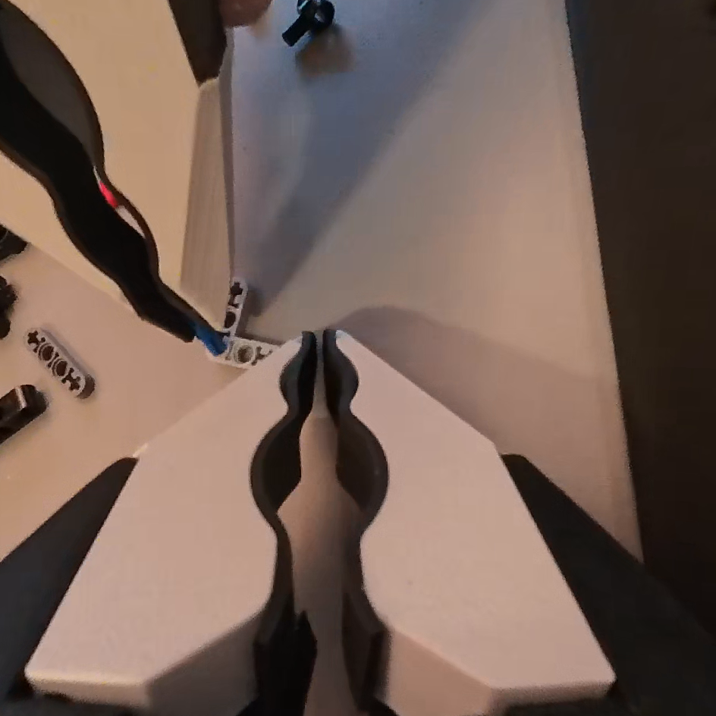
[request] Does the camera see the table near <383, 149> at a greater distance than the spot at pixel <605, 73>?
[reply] Yes.
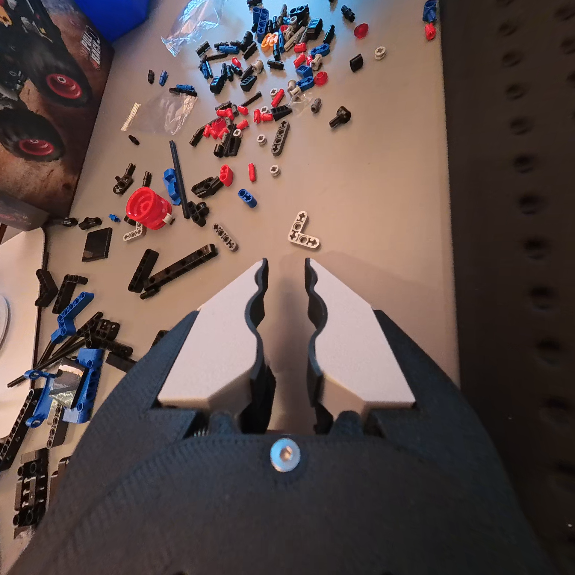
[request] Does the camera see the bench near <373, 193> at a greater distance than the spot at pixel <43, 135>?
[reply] No.
